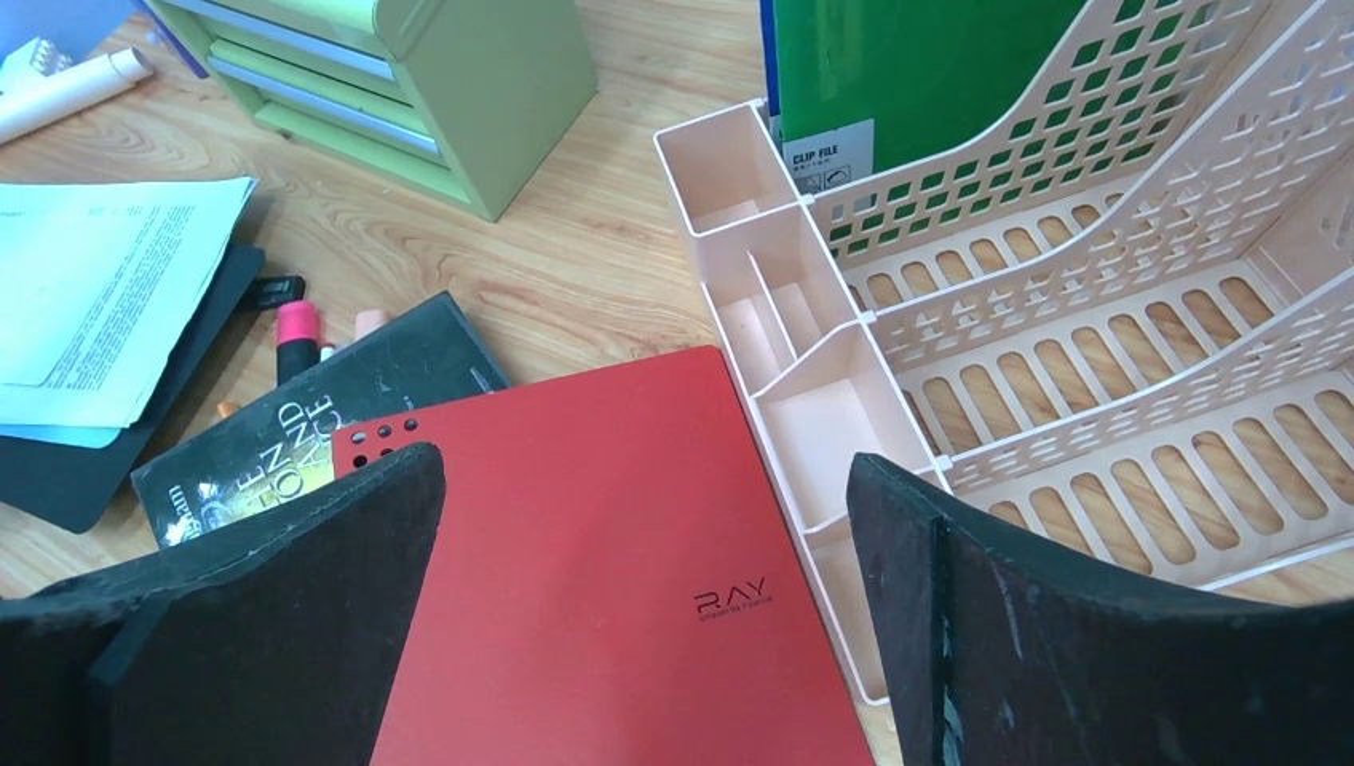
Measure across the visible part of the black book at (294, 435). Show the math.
Real size ≈ 21.7 cm
Edge pixels: (147, 516), (477, 337)
Apparent size = sqrt((477 - 147)^2 + (516 - 337)^2) = 375 px
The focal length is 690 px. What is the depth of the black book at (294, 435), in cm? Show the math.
Depth = focal length * real size / apparent size = 690 * 21.7 / 375 = 39.9 cm
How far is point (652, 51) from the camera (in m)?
0.571
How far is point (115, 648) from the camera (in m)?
0.064
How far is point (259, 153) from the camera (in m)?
0.585
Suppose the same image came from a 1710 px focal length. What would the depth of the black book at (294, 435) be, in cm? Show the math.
Depth = focal length * real size / apparent size = 1710 * 21.7 / 375 = 99.0 cm
